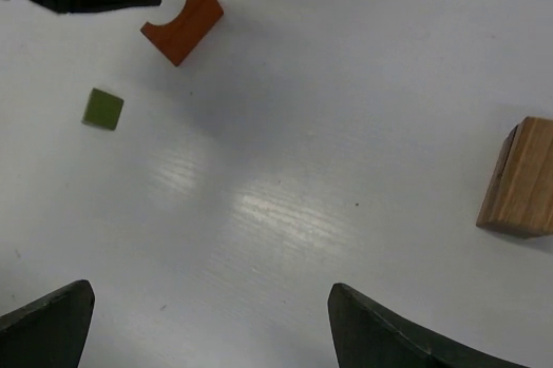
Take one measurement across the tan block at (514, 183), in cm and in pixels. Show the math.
Actual span ≈ 6.3 cm
Endpoints: (514, 128), (514, 235)
Span in pixels = 235 - 128 = 107 px
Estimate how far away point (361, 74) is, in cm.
30.0
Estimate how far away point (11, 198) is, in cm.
40.3
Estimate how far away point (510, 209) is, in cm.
22.3
